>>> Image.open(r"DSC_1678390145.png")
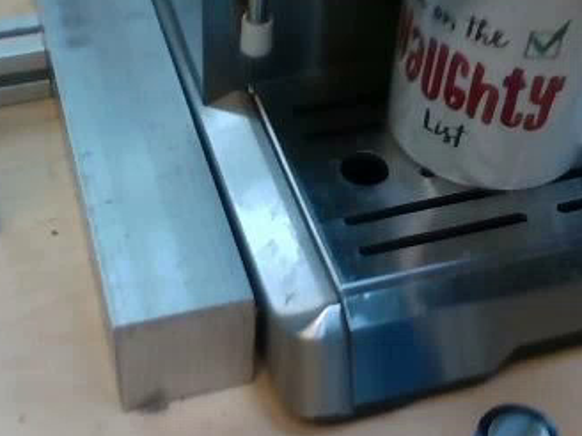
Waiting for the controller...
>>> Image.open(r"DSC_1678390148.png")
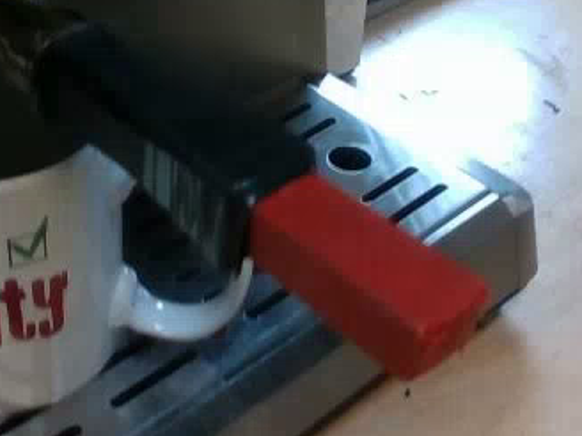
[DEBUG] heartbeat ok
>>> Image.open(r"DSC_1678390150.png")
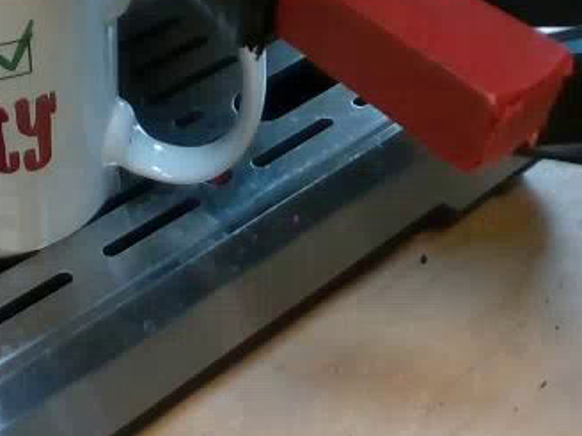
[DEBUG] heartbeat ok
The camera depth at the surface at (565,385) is 36.8 cm.
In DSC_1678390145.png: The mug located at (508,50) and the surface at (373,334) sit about 10.6 cm from each other.
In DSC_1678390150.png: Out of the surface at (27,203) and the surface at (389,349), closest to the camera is the surface at (27,203).
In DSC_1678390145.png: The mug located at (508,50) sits 35.9 cm from the camera.
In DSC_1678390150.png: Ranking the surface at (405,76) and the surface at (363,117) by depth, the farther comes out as the surface at (363,117).
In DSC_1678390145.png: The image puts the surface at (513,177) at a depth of 40.4 cm.
